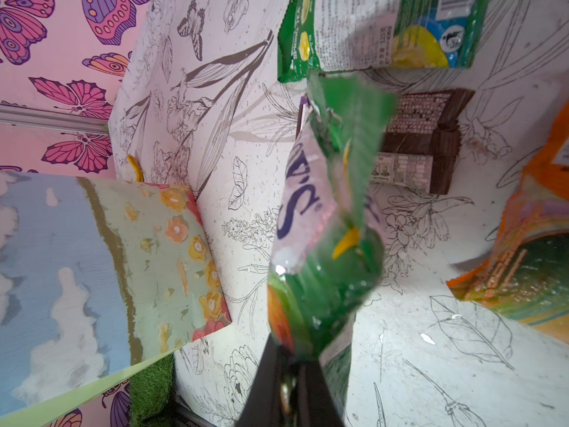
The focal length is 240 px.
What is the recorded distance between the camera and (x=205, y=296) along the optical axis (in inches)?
12.59

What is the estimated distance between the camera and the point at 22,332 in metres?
0.186

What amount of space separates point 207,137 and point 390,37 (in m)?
0.264

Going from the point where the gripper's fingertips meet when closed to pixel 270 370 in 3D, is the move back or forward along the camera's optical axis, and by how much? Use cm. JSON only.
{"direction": "back", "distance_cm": 2.2}

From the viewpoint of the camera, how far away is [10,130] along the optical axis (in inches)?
24.57

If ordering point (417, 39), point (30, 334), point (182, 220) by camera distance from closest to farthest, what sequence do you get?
1. point (417, 39)
2. point (30, 334)
3. point (182, 220)

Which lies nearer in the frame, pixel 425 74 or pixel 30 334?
pixel 425 74

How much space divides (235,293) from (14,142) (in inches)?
29.38

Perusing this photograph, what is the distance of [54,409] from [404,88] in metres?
0.415

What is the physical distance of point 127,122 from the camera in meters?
0.586

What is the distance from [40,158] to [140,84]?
399 mm

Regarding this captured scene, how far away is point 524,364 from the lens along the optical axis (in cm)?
13.5

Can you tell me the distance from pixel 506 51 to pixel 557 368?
0.524 feet

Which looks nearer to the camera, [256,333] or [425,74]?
[425,74]

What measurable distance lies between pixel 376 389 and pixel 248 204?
0.685ft

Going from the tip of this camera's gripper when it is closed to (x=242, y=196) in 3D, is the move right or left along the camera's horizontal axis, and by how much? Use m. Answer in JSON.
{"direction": "left", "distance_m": 0.052}

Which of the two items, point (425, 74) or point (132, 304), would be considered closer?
point (425, 74)

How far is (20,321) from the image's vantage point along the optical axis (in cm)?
18.6

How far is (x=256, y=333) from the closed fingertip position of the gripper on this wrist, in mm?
229

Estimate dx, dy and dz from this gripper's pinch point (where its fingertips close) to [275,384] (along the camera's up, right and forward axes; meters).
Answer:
(0.003, -0.003, -0.026)

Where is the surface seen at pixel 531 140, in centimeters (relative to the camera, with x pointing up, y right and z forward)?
(3.6, 12.9, 12.4)

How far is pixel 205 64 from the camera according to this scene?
0.331 metres

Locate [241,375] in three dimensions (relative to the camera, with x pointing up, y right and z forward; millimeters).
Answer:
(-207, -59, 335)

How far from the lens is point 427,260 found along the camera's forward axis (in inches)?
6.40

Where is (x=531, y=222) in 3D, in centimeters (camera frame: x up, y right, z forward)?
(-0.4, 10.9, 10.5)

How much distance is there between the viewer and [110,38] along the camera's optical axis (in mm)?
524

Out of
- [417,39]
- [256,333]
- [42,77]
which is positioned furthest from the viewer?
[42,77]
